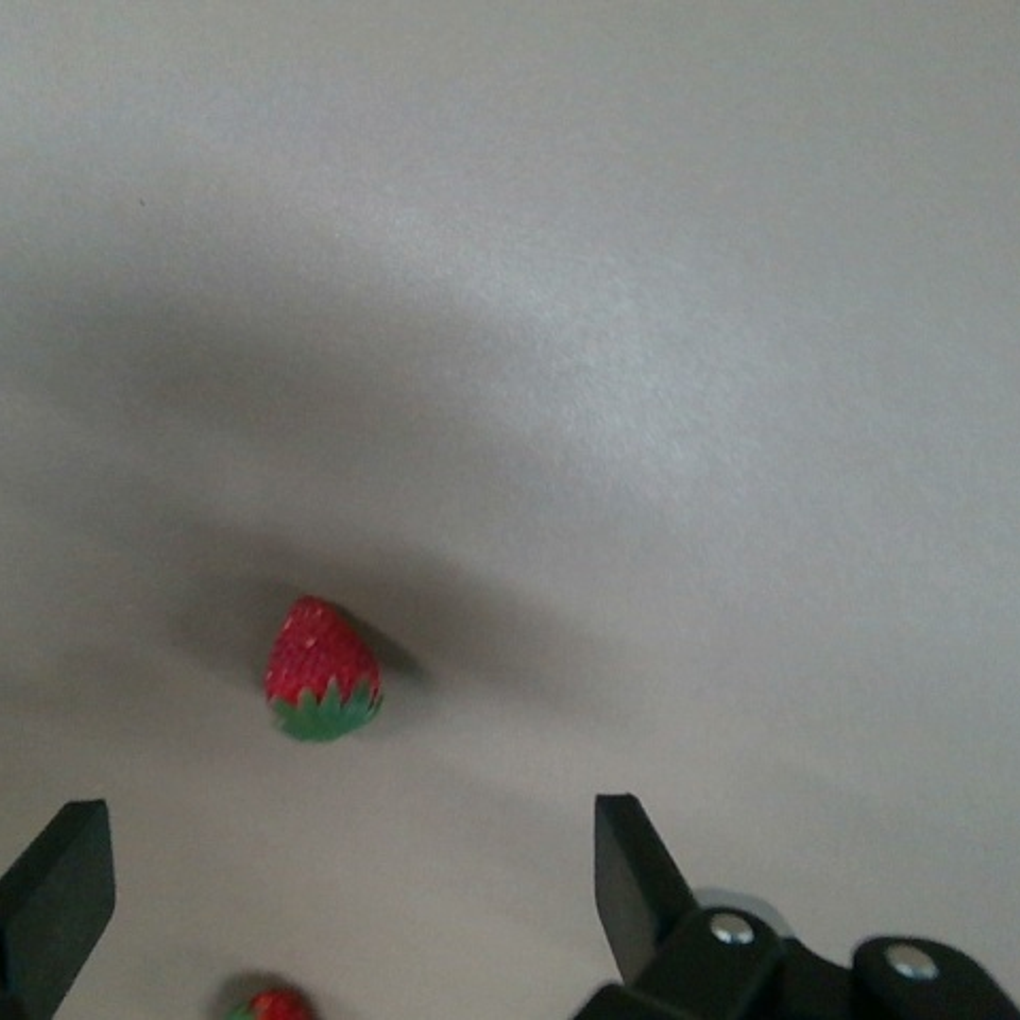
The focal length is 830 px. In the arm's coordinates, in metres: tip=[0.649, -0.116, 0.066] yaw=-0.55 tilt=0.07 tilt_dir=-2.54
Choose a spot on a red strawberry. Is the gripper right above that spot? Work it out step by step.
Red strawberry: pixel (321, 670)
Where the gripper would land: (369, 721)
Error right in the picture ≈ -0.011 m
Error up in the picture ≈ 0.014 m
Picture right, in the arm's axes = (cos(yaw), sin(yaw)) = (cos(-0.55), sin(-0.55)) = (0.853, -0.523)
Picture up, in the arm's axes = (-sin(yaw), cos(yaw)) = (0.523, 0.853)
Move = error right × picture right + error up × picture up = -0.011 × (0.853, -0.523) + 0.014 × (0.523, 0.853) = (-0.002, 0.018) m
Target = tip + move = (0.649, -0.116) + (-0.002, 0.018) = (0.647, -0.098) m
Distance to move = √((-0.002)² + 0.018²) = 0.018 m
Lined up (within 0.02 m)? 0.018 < 0.02, so yes
